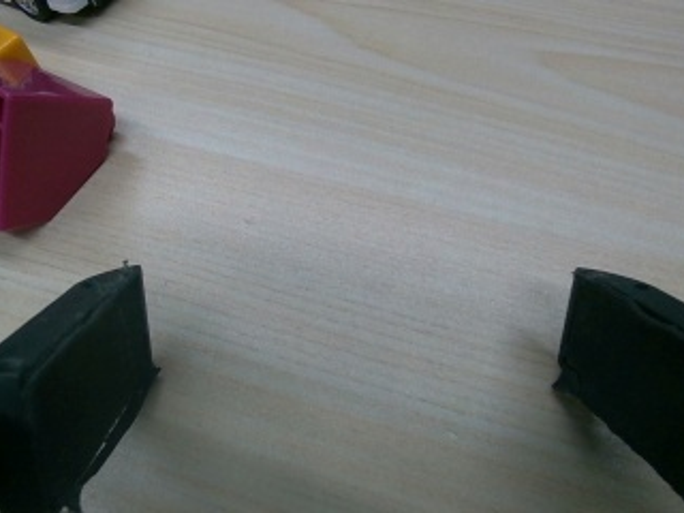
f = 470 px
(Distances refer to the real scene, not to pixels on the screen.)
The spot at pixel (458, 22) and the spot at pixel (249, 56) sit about 0.070 metres from each other.
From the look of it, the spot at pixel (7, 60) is 0.114 metres from the camera.
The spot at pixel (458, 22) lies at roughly 0.155 metres from the camera.
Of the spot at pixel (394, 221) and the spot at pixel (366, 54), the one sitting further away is the spot at pixel (366, 54).
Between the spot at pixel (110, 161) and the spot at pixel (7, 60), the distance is 0.035 metres.
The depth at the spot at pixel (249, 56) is 0.144 metres.
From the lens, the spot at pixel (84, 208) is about 0.115 metres away.
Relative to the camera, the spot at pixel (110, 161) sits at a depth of 0.122 metres.
